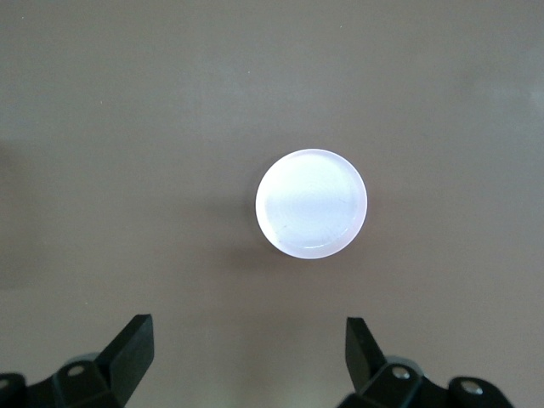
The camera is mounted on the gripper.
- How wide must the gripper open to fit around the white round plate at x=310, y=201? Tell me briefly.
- Just about 18.4 centimetres.
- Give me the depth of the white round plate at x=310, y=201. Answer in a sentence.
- I'd estimate 55.5 centimetres.
